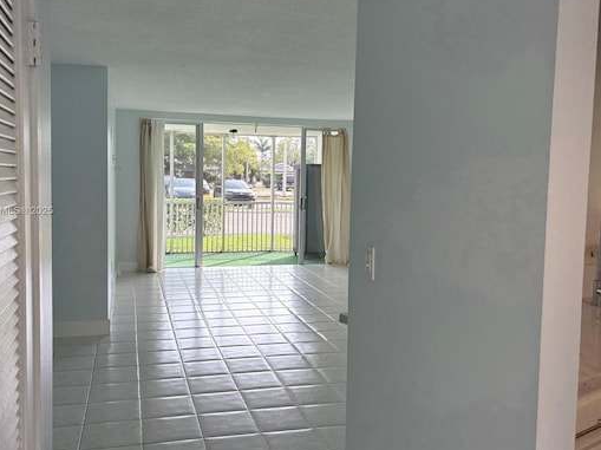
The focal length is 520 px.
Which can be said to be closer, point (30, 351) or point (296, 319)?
point (30, 351)

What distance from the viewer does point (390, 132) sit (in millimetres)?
1710

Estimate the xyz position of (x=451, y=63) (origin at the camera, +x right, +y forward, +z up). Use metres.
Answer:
(0.40, 1.39, 0.43)

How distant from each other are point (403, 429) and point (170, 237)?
7153mm

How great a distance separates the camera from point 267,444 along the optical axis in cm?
273

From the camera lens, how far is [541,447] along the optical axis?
44.9 inches

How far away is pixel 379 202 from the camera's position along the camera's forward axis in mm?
1787

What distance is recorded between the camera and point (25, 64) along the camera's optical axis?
39.9 inches

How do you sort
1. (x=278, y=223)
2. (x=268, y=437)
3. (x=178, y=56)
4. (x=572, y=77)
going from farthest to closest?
1. (x=278, y=223)
2. (x=178, y=56)
3. (x=268, y=437)
4. (x=572, y=77)

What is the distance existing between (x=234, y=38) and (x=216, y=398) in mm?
2251

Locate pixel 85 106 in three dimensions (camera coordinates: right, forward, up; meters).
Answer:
(-1.76, 4.20, 0.97)

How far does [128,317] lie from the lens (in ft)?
16.3

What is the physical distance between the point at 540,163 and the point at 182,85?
4.41m

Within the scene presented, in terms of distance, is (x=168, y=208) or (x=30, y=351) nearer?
(x=30, y=351)

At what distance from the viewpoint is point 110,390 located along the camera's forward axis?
333cm

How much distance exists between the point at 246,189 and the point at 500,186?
26.5 ft

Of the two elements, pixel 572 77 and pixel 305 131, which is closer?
pixel 572 77

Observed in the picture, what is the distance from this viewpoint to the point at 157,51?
363 centimetres

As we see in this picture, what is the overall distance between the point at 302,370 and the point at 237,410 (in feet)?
2.51

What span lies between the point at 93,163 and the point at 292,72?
182 centimetres

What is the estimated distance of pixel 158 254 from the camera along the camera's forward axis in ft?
23.6

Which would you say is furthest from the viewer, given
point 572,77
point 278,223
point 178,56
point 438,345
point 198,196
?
point 278,223

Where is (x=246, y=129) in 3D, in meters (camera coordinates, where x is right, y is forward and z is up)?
(-0.87, 8.29, 1.53)
